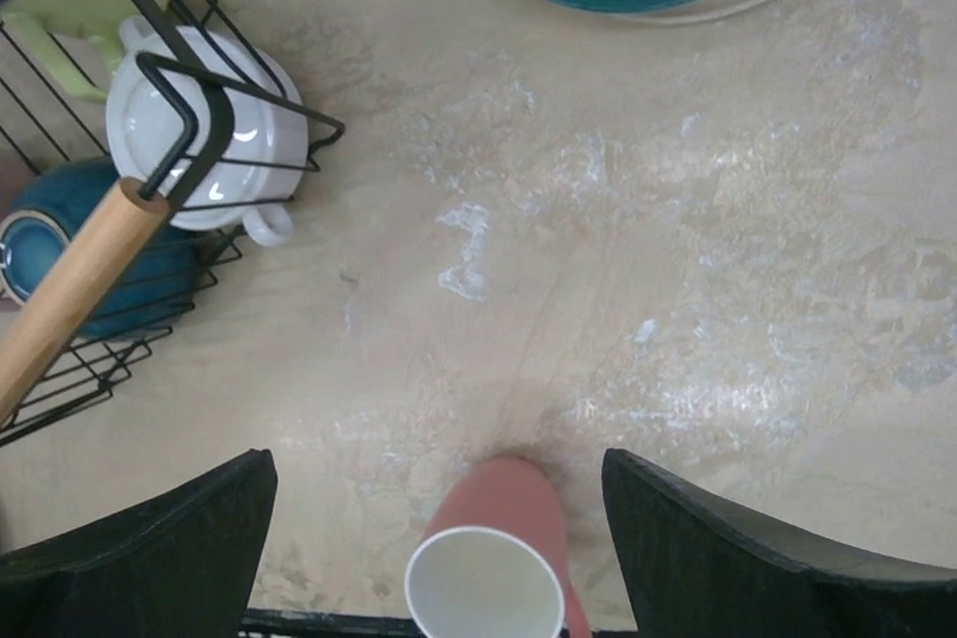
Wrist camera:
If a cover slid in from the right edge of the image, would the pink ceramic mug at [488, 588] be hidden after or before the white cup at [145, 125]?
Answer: Before
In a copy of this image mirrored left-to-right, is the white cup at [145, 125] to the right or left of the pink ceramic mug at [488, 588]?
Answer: Right
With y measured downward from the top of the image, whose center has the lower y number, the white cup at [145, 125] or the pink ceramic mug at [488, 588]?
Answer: The white cup
